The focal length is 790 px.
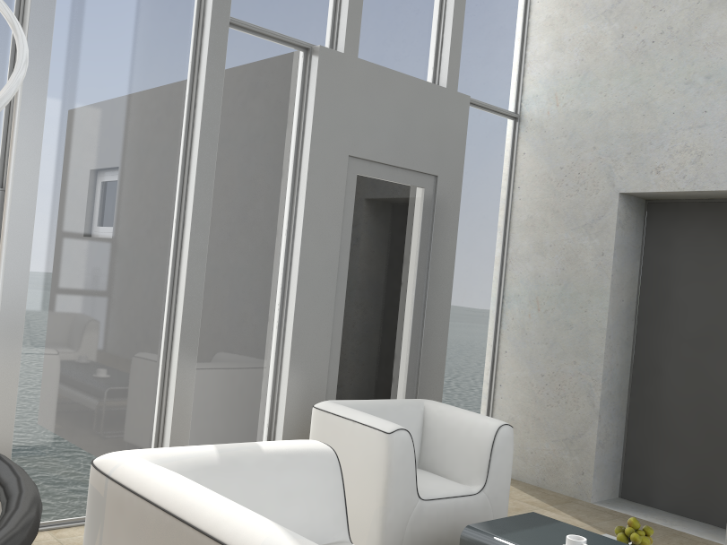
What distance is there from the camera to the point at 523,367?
19.2ft

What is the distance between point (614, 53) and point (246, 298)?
3067 millimetres

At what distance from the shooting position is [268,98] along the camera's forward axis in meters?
4.58

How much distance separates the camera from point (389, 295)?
5190 millimetres

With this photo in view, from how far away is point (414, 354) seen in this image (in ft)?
17.6

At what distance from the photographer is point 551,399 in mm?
5654

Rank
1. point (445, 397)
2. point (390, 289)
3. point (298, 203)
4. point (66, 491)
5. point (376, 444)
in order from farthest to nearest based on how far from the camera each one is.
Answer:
point (445, 397) → point (390, 289) → point (298, 203) → point (66, 491) → point (376, 444)

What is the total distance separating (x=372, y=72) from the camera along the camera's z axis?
4.95 m

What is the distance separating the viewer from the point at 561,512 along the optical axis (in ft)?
16.6

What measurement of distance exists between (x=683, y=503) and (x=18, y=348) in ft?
13.7

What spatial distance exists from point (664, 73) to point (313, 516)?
3.83 meters

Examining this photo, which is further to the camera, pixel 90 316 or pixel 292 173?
pixel 292 173

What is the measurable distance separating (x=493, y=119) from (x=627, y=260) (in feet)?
4.66

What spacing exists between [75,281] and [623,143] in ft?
11.9

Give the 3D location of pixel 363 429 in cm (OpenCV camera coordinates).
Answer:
(0, 73, 370)

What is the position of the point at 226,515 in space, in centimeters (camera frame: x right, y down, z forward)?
(-35, 62, 204)

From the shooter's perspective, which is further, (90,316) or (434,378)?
(434,378)

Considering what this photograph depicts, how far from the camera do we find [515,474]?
5.83m

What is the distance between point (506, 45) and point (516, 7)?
319 mm

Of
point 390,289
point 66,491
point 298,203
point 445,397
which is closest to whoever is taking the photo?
point 66,491

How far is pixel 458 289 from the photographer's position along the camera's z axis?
18.9 feet

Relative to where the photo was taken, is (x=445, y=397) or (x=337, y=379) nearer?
(x=337, y=379)

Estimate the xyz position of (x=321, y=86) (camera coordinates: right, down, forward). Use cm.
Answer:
(-25, -110, 469)
